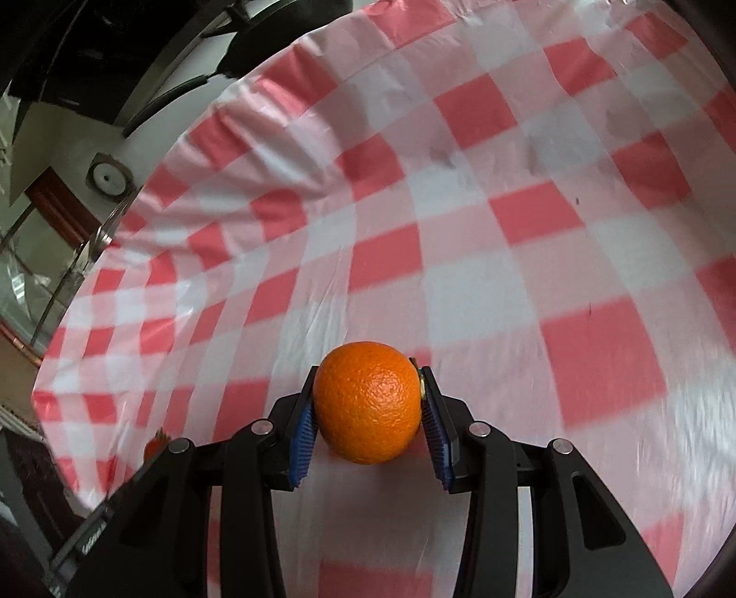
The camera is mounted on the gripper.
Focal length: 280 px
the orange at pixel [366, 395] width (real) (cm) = 4
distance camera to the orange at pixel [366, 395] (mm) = 86
